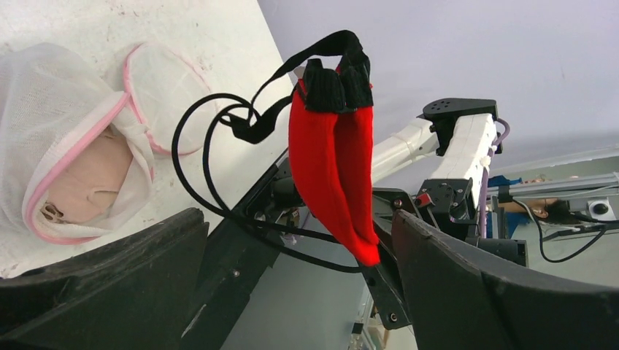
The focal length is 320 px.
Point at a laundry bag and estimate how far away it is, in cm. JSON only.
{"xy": [71, 185], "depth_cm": 29.4}
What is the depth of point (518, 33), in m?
0.62
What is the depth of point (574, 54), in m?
0.62
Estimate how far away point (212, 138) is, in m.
0.51
